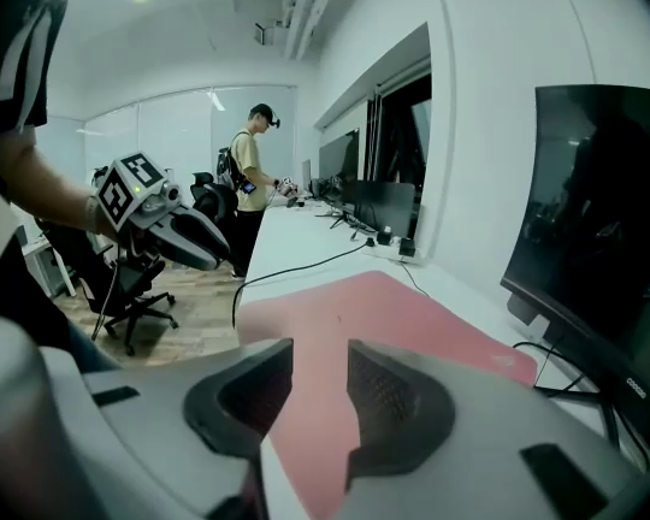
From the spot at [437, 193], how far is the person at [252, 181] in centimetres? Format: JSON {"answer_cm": 125.9}
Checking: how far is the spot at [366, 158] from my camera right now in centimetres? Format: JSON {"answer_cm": 138.0}
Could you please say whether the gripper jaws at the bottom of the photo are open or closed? Open, with a gap between them
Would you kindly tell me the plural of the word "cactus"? Cacti or cactuses
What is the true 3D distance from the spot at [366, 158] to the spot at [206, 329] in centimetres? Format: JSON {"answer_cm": 186.0}
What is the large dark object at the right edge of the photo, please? It is a computer monitor.
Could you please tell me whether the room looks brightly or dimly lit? Brightly lit
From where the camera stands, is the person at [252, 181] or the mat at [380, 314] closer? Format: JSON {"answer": "mat"}
